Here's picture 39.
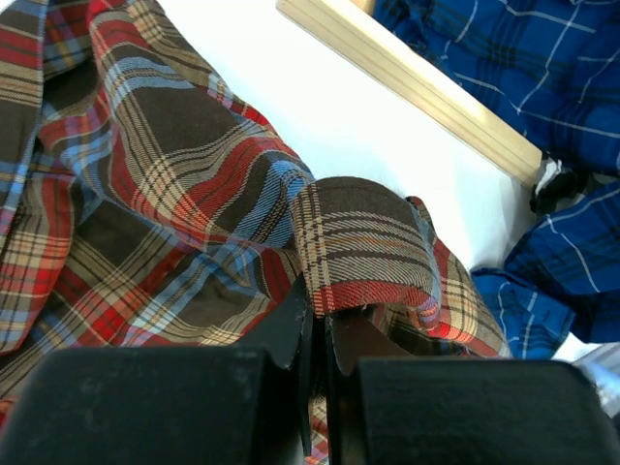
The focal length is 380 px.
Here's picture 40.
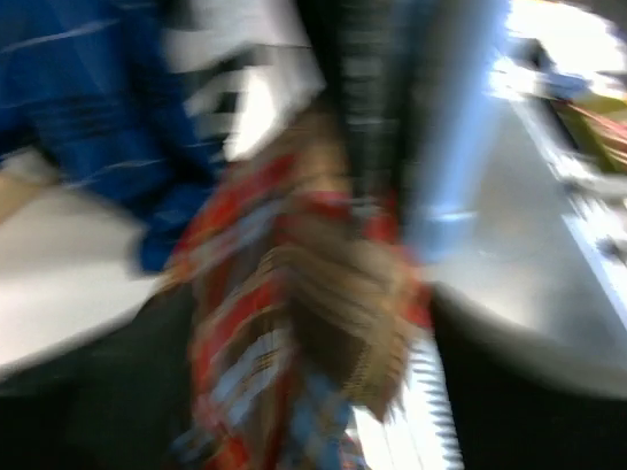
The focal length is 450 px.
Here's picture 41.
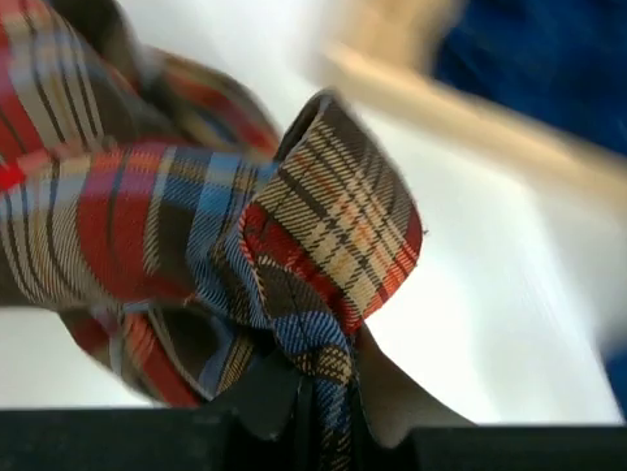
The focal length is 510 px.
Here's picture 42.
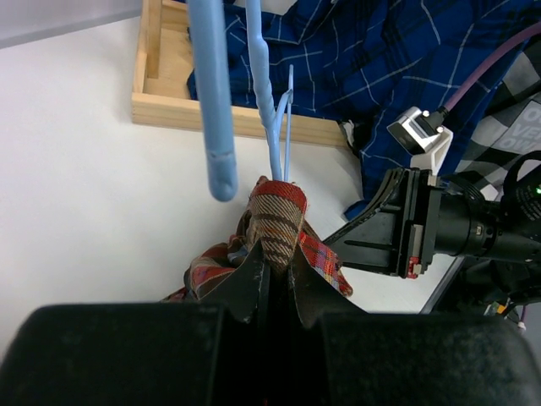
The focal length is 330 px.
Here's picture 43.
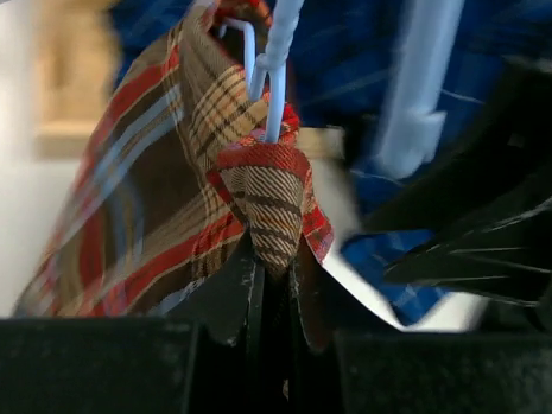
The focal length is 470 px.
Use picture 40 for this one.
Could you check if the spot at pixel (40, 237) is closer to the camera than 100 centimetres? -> Yes
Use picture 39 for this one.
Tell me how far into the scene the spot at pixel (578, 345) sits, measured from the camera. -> 55.2 centimetres
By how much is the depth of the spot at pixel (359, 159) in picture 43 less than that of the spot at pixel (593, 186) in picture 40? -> 24.1 centimetres
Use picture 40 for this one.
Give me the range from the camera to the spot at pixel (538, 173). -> 77.5 centimetres
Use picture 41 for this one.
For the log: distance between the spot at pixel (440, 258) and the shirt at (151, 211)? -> 36.1 centimetres
